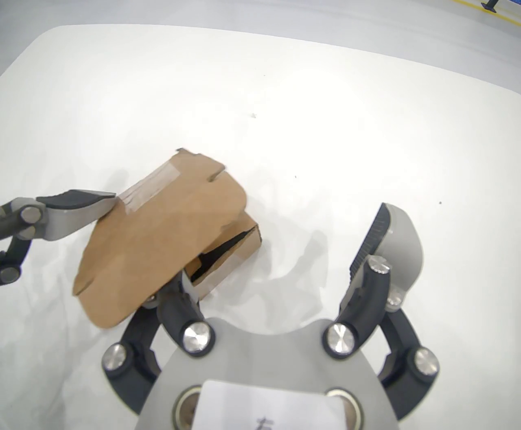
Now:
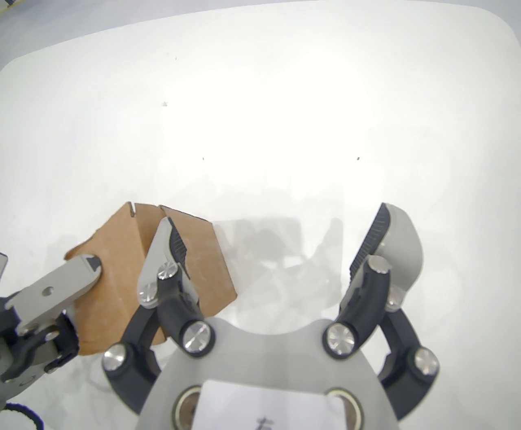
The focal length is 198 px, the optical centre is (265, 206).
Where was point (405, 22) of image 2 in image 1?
[471, 95]
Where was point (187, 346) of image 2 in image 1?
on the gripper
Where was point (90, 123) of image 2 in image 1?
[163, 114]
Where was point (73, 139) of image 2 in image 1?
[139, 125]
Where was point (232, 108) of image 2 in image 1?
[325, 134]
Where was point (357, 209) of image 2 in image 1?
[448, 250]
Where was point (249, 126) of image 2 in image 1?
[343, 155]
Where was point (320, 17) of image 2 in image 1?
[402, 72]
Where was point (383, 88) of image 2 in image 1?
[459, 147]
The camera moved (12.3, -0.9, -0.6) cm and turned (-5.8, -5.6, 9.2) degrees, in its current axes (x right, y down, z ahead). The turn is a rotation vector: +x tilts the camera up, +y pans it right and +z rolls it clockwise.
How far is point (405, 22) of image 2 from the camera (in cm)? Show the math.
In image 1: (471, 95)
Lens distortion: too large to triangulate
Depth by eye: about 23.2 cm
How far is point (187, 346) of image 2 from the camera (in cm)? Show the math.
In image 1: it moves with the camera, so can't triangulate
Depth by eye: about 5.1 cm
